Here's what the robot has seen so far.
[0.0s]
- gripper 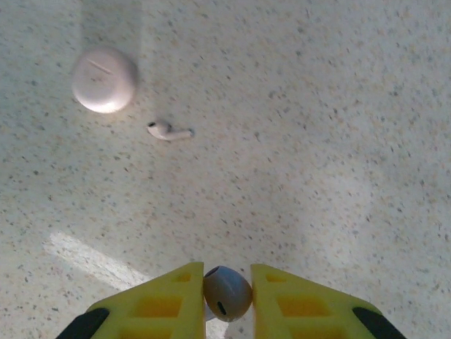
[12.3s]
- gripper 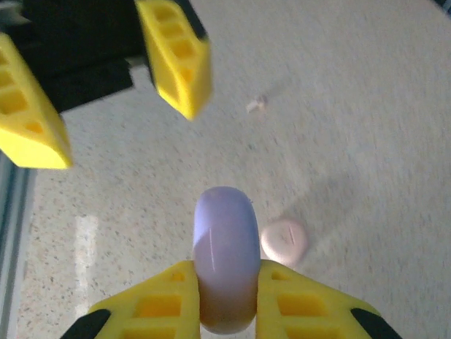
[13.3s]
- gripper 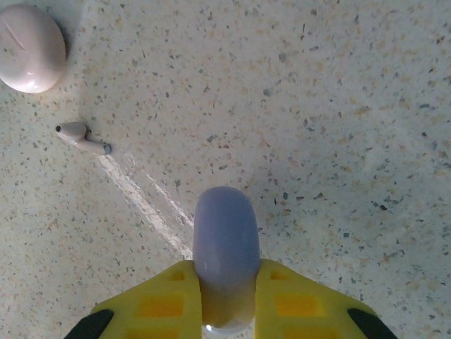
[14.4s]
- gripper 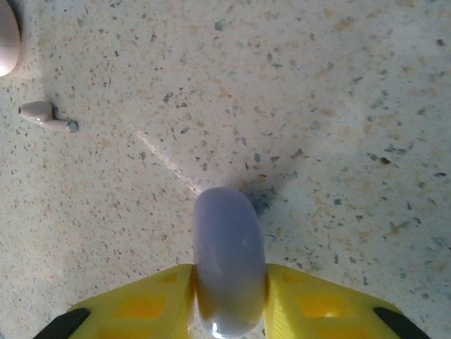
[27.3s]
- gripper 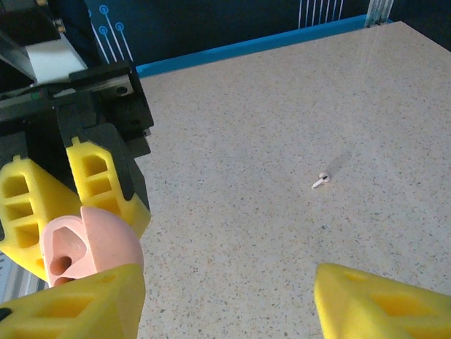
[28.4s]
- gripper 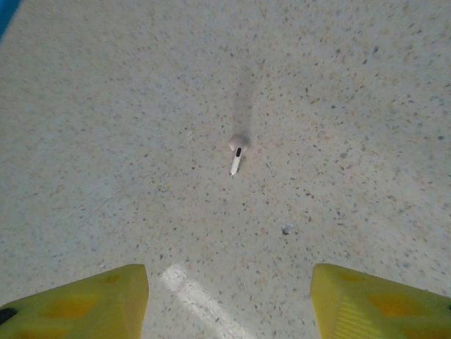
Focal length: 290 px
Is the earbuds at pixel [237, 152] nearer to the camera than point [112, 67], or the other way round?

That would be the earbuds at pixel [237, 152].

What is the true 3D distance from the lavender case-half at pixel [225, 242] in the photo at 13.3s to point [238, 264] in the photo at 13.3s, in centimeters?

It comes to 0.7 centimetres.

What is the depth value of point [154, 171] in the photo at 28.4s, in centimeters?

Around 27.5 centimetres.

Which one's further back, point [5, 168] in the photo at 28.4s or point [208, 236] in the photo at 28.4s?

The more distant is point [5, 168] in the photo at 28.4s.

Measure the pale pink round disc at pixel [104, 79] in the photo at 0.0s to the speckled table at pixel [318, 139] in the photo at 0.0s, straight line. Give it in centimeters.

Approximately 16.1 centimetres.

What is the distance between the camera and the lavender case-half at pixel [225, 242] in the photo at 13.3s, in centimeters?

Maybe 8.1 centimetres.

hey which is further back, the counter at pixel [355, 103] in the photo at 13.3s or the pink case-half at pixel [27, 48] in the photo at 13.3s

Farther: the pink case-half

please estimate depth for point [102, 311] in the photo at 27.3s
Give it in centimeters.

About 6.4 centimetres.

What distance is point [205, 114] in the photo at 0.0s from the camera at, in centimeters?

The camera is 21.8 centimetres from point [205, 114] in the photo at 0.0s.

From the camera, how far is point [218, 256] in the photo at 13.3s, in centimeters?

It's roughly 8.0 centimetres from the lens.

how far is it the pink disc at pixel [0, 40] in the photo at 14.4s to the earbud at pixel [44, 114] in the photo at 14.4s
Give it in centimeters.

It's about 4.3 centimetres.

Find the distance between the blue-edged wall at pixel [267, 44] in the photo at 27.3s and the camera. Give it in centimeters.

I'd say 71.8 centimetres.

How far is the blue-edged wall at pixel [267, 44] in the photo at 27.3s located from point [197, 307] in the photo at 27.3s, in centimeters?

Best guess: 63.0 centimetres.

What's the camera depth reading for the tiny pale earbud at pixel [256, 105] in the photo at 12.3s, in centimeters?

Around 41.1 centimetres.

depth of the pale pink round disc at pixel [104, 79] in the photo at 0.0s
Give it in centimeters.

Around 20.6 centimetres.

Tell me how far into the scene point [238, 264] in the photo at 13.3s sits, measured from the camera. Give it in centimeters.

Roughly 8.0 centimetres.

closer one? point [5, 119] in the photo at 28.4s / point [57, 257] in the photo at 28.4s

That would be point [57, 257] in the photo at 28.4s.

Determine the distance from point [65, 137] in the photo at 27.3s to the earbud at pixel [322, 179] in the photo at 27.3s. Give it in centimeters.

The distance is about 34.4 centimetres.

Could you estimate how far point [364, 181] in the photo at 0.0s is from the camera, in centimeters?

It's about 20.3 centimetres away.

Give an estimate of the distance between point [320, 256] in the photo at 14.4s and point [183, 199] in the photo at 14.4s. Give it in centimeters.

I get 6.3 centimetres.

